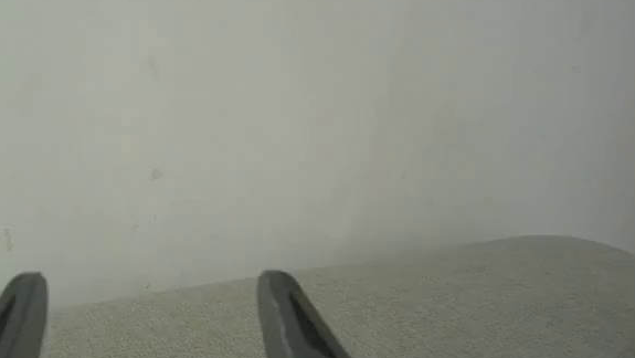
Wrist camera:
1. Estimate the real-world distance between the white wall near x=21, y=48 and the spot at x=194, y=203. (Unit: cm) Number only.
19.5
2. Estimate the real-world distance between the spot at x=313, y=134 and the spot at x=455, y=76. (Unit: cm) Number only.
15.7
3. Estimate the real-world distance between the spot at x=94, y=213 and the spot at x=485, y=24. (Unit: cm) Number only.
39.9
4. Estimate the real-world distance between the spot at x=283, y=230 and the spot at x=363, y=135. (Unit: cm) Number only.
11.6
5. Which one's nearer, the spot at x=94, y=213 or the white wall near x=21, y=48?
white wall near x=21, y=48
